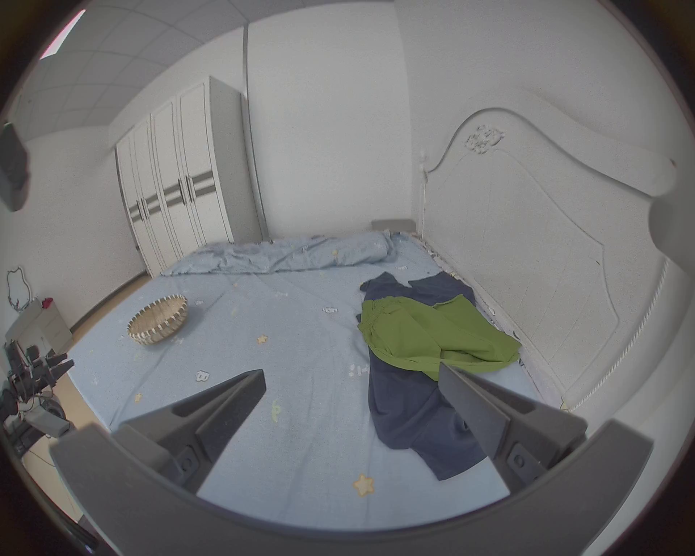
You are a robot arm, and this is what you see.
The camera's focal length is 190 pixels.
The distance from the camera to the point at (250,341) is 50.6 cm.
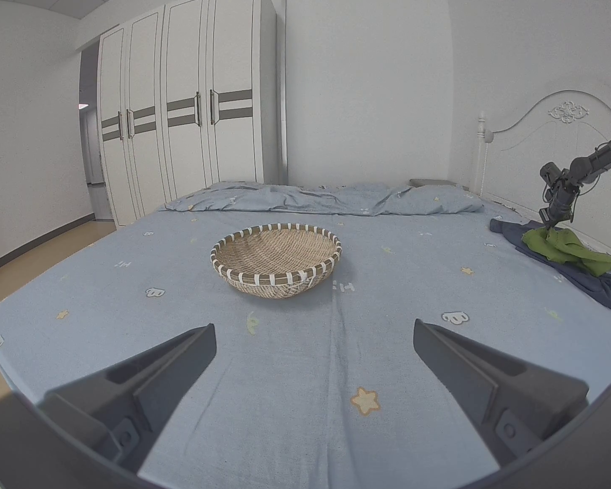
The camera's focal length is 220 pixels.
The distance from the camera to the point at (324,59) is 146.2 cm.
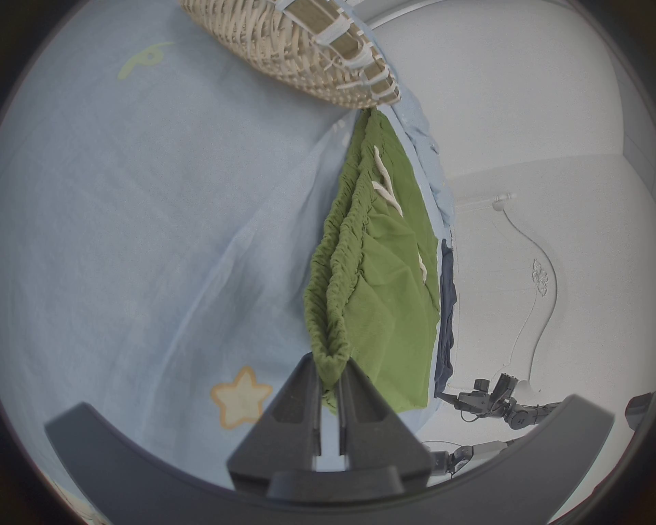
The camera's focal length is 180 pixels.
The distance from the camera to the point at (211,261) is 7.8 cm.
